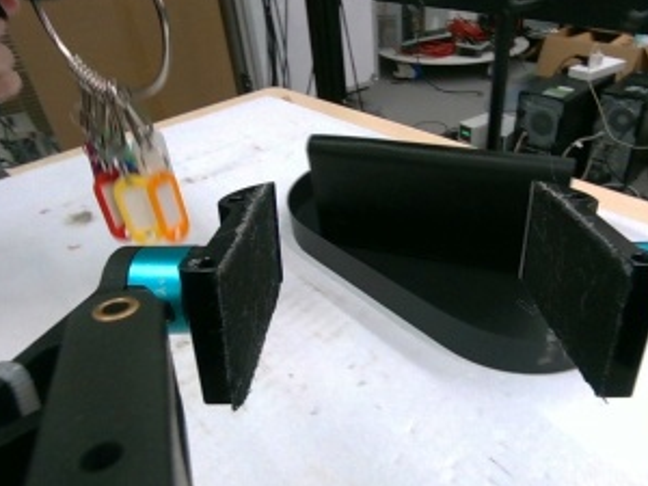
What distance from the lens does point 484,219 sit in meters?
0.32

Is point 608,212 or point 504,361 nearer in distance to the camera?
point 504,361

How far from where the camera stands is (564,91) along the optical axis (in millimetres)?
1458

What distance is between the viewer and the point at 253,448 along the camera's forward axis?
0.835 feet

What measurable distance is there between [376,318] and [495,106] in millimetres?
183

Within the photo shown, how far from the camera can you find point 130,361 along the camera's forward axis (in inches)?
2.47

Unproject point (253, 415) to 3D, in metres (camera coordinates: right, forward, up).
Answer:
(-0.039, 0.271, -0.098)

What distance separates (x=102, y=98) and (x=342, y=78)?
1381 mm

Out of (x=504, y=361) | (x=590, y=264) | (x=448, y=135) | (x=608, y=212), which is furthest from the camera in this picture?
(x=448, y=135)

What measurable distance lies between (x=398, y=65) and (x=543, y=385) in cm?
298.3

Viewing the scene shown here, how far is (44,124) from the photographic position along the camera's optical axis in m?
1.94

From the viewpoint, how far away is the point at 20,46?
165.8 cm

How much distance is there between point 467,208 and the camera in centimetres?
32.4

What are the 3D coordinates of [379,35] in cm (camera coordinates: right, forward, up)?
(34.2, 285.8, 127.4)

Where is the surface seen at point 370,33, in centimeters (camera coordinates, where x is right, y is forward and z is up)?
(24.6, 243.4, 109.4)

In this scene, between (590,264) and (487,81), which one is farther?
(487,81)

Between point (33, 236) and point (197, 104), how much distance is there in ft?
5.58

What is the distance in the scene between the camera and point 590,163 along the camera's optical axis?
159.0cm

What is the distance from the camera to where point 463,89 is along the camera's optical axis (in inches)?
105.82

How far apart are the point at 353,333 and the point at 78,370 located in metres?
0.26

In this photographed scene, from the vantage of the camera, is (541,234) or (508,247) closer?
(541,234)

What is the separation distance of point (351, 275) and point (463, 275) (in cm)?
8.5

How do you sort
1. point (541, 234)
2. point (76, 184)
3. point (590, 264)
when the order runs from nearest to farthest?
1. point (590, 264)
2. point (541, 234)
3. point (76, 184)
